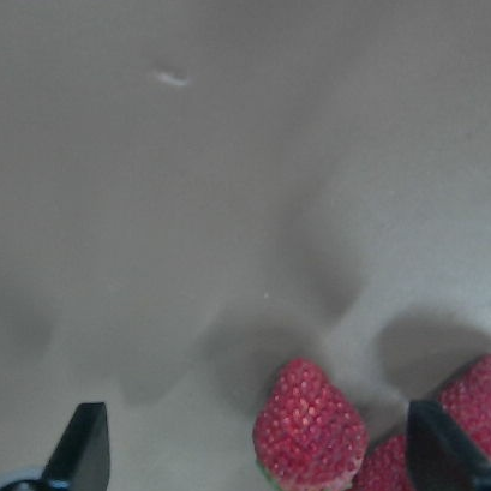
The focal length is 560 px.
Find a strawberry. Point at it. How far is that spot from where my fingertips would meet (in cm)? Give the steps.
Where the fingertips would meet: at (256, 421), depth ≈ 15.9 cm
Strawberry: at (309, 436), depth ≈ 14.8 cm
Forward = object depth - fingertip depth = 14.8 - 15.9 = -1.1 cm
Right of the fingertips ≈ 1.3 cm
Down from the fingertips ≈ 0.1 cm
Total distance = sqrt(forward^2 + right^2 + down^2) = sqrt((-1.1)^2 + 1.3^2 + 0.1^2) = 1.7 cm
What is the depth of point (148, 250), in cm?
14.0
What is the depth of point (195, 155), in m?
0.128
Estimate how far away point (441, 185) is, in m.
0.135
